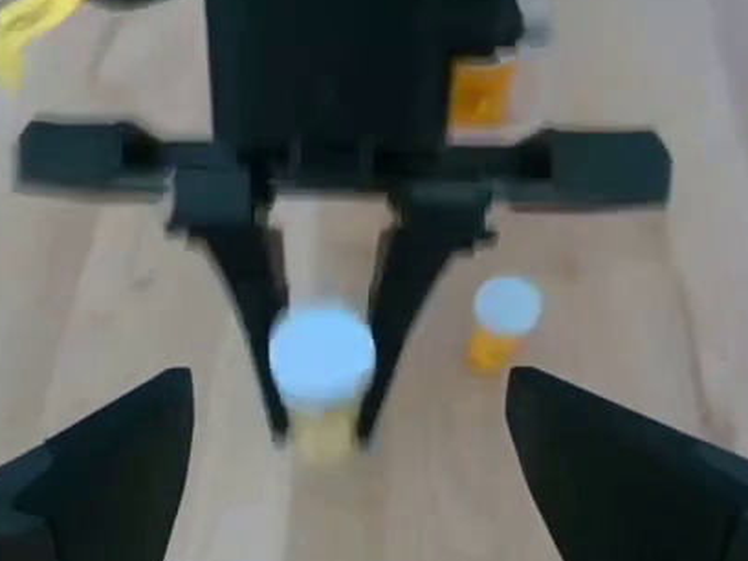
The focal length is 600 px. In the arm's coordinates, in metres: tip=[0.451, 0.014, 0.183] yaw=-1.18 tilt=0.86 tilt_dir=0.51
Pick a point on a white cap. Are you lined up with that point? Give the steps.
White cap: at (321, 336)
Spot straight below the gripper: (381, 529)
Error right in the image ≈ -0.008 m
Error up in the image ≈ 0.025 m
Image right, in the arm's axes = (cos(yaw), sin(yaw)) = (cos(-1.18), sin(-1.18)) = (0.381, -0.925)
Image up, in the arm's axes = (-sin(yaw), cos(yaw)) = (0.925, 0.381)
Move = error right · image right + error up · image up = -0.008 · (0.381, -0.925) + 0.025 · (0.925, 0.381) = (0.020, 0.017) m
Goal = tip + move = (0.451, 0.014) + (0.020, 0.017) = (0.471, 0.031) m
Length of the move = √(0.020² + 0.017²) = 0.026 m
Lined up (within 0.02 m)? 0.026 ≥ 0.02, so no
